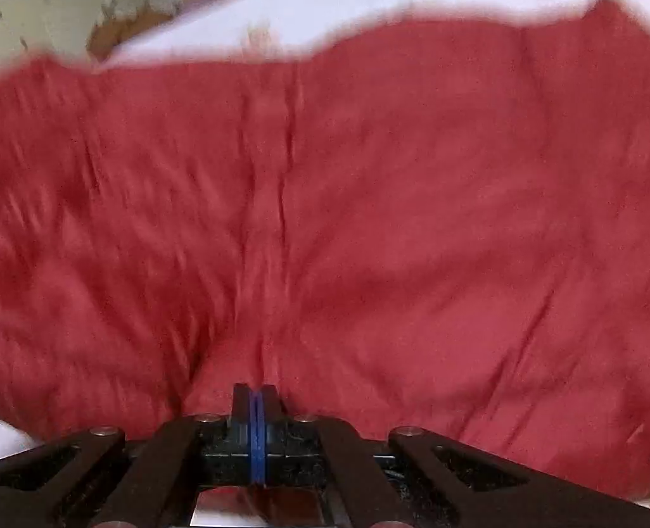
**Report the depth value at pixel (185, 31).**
64.3 centimetres

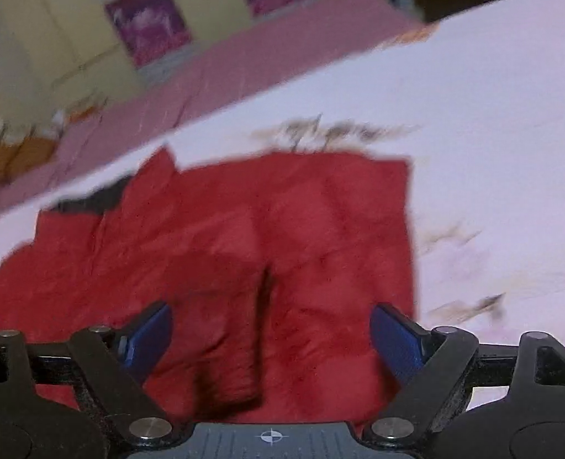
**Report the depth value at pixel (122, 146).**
139.2 centimetres

